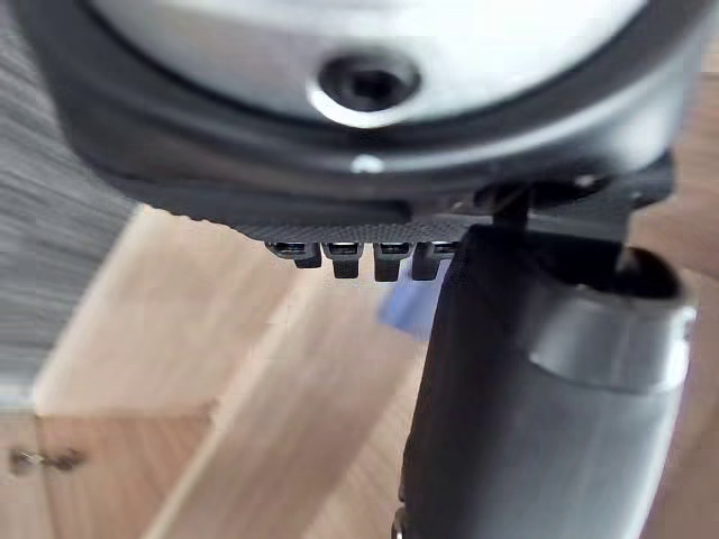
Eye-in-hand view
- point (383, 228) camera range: 0.085 m
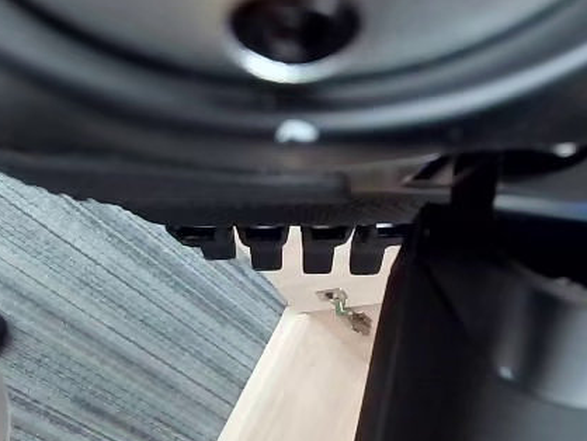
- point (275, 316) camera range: 0.751 m
